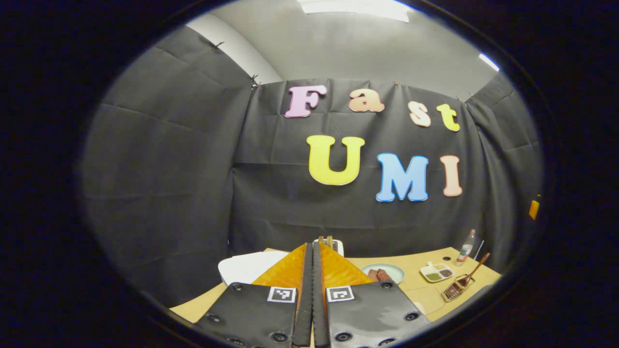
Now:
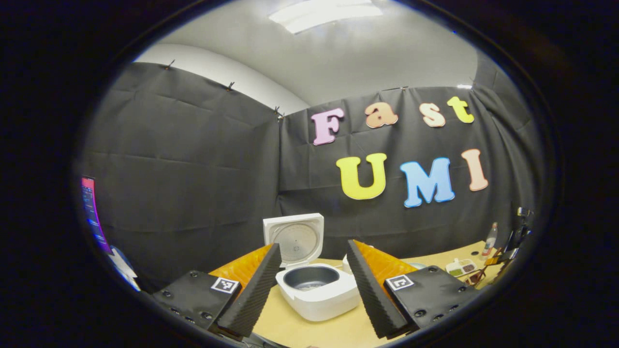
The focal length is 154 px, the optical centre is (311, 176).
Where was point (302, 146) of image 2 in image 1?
[272, 116]
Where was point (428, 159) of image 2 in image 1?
[407, 155]
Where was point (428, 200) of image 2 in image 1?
[401, 197]
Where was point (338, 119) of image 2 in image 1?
[318, 95]
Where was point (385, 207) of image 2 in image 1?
[353, 197]
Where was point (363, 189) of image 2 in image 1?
[333, 173]
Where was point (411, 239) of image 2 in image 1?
[378, 236]
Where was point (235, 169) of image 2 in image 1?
[189, 129]
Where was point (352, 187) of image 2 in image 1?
[321, 169]
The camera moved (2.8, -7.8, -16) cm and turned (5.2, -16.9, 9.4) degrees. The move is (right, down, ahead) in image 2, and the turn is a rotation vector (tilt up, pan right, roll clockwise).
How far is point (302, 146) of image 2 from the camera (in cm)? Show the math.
Same point in image 1: (272, 116)
Lens distortion: too large to triangulate
Estimated depth ~ 128.6 cm
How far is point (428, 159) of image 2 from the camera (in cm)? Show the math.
Same point in image 1: (407, 155)
Lens distortion: too large to triangulate
Estimated depth ~ 76.9 cm
